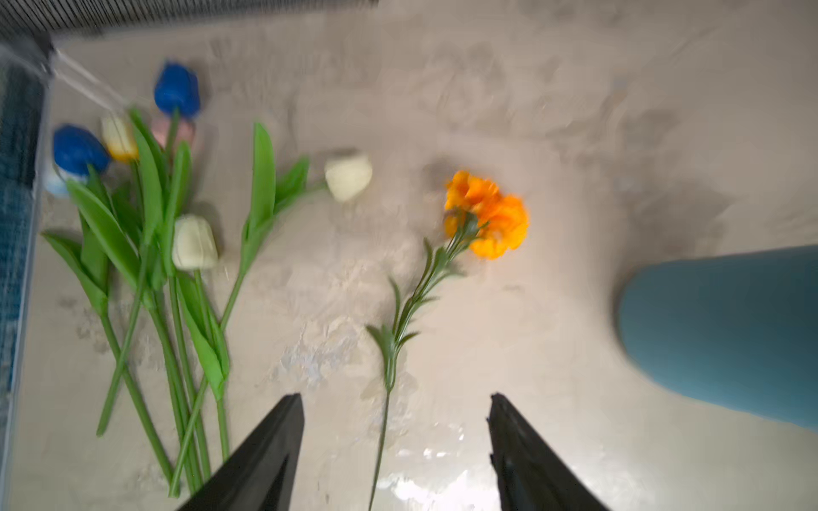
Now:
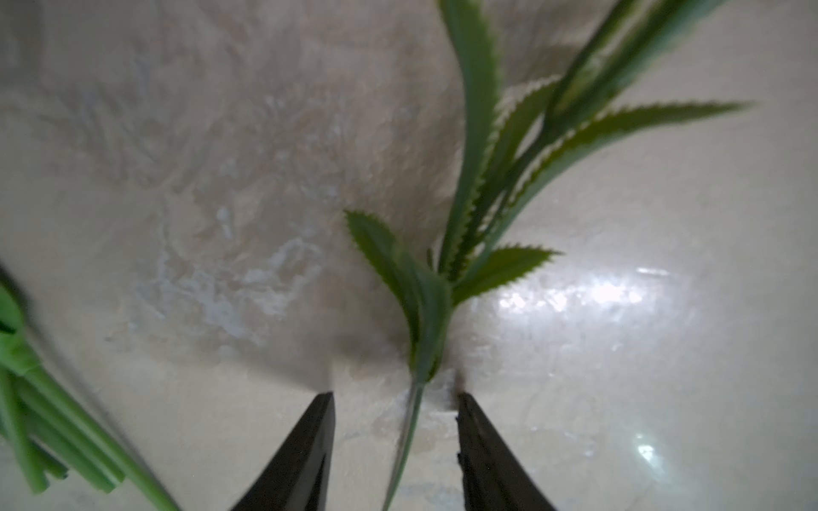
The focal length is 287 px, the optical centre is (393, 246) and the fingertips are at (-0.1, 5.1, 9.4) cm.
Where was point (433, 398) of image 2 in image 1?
[394, 408]
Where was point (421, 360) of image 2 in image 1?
[388, 381]
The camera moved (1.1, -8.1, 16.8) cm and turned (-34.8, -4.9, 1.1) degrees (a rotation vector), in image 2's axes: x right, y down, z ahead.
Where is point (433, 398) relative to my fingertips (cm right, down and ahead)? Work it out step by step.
Same point in image 1: (394, 408)
Lens distortion: small
With the camera's turn undone = (394, 408) rotated by (34.8, 4.9, -1.1) degrees = (419, 219)
Parallax in y = 219 - 398 = -179 px
Pixels from centre = 219 - 246 = -27 px
Depth = (focal length * move down - pixels from centre * move ahead) / parallax = (287 * (-8.1) - (-27) * 16.8) / (-179) = (-2324.7 - (-453.6)) / (-179) = -1871.1 / (-179) = 10.5 cm
Right of the camera ~ 1.5 cm
Down from the camera ~ 5.2 cm
Offset = (right, down, depth) - fingertips = (1.5, 5.2, 10.5) - (-0.1, 5.1, 9.4) = (1.6, 0.1, 1.1) cm
Would the fingertips close on that exact spot? maybe
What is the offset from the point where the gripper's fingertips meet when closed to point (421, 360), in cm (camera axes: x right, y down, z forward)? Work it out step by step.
Same point in image 1: (388, 381)
Lens distortion: small, but non-square pixels can throw off triangulation
Depth ~ 8.4 cm
Right of the camera ~ 0.8 cm
Down from the camera ~ 3.1 cm
Offset = (right, down, depth) - fingertips = (0.8, 3.1, 8.4) - (-0.1, 5.1, 9.4) = (0.9, -2.0, -1.0) cm
Would the fingertips close on that exact spot? no
